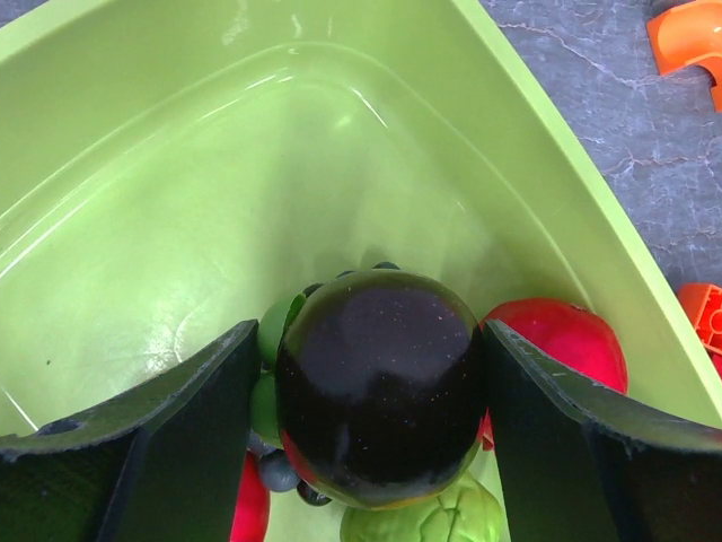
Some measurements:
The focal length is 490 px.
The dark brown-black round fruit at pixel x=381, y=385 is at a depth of 11.5 cm.
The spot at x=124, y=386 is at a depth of 23.0 cm.
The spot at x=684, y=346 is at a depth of 19.5 cm.
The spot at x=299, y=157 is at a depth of 23.9 cm.
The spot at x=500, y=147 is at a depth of 20.8 cm.
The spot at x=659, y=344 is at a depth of 20.6 cm.
